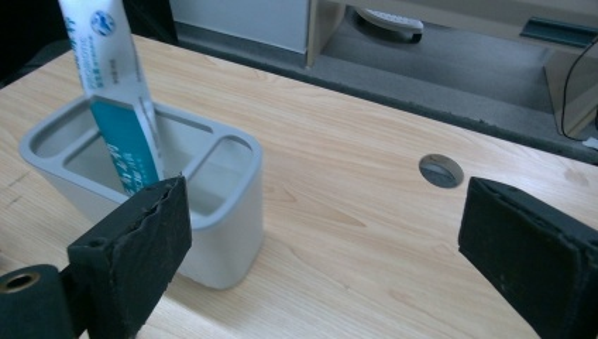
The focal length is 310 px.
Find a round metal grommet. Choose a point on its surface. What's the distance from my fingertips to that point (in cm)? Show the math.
Where the fingertips would meet: at (322, 187), depth ≈ 11.2 cm
Round metal grommet: at (440, 170), depth ≈ 36.0 cm
Forward = object depth - fingertip depth = 36.0 - 11.2 = 24.8 cm
Right of the fingertips ≈ 15.9 cm
Down from the fingertips ≈ -0.5 cm
Straight-line distance = sqrt(forward^2 + right^2 + down^2) = sqrt(24.8^2 + 15.9^2 + (-0.5)^2) = 29.5 cm
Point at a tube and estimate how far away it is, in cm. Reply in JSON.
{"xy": [117, 106], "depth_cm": 19.5}
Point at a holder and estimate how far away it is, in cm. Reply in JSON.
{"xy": [234, 212], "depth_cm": 17.7}
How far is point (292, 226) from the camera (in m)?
0.291
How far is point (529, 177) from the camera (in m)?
0.344
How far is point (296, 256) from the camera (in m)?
0.272
